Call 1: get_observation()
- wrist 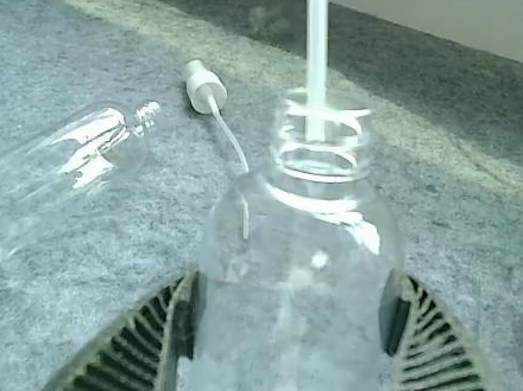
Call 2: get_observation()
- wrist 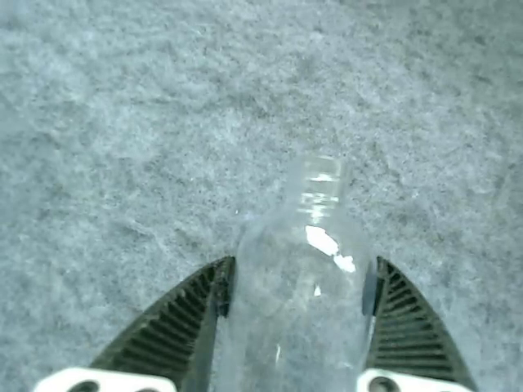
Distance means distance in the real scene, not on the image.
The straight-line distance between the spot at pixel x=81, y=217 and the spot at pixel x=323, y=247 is 0.100 m.
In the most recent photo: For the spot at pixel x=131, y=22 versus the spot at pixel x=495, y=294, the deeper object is the spot at pixel x=131, y=22.
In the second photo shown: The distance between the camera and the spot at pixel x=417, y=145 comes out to 0.182 m.
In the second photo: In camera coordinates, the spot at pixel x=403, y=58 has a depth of 0.201 m.
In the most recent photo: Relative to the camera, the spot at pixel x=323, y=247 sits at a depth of 0.137 m.
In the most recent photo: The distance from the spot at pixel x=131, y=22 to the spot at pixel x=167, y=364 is 0.176 m.
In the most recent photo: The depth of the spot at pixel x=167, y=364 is 0.080 m.
